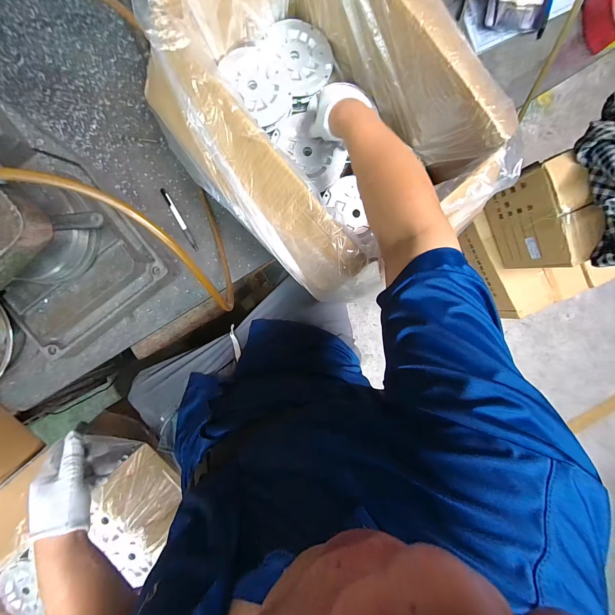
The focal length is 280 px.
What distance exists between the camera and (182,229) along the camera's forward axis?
0.588 m

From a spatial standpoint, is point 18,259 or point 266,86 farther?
point 266,86

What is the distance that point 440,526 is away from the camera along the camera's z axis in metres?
0.156

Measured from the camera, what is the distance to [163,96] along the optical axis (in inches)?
16.51

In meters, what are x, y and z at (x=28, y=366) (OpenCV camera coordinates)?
(-0.604, 0.130, 0.598)

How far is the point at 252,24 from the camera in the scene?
18.87 inches

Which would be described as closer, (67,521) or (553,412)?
(553,412)

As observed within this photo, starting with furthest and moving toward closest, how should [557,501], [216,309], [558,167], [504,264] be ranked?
[216,309], [504,264], [558,167], [557,501]

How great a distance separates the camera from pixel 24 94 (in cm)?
56.2

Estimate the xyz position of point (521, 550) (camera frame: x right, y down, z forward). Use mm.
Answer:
(108, 124, 140)

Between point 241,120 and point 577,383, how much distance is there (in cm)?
173.8

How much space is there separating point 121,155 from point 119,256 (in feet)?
0.740

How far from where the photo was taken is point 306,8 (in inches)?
19.79

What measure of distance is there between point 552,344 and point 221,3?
1.655m

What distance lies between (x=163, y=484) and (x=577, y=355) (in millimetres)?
1717

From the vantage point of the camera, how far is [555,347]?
4.264 ft

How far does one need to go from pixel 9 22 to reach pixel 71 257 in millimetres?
500

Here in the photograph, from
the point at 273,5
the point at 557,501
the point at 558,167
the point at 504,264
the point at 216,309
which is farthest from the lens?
the point at 216,309

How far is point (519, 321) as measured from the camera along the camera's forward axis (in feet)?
4.206

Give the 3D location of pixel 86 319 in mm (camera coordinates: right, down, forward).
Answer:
(-442, 26, 555)

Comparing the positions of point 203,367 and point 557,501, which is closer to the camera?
point 557,501

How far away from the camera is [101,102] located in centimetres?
56.9

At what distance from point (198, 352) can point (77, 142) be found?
1.614 feet
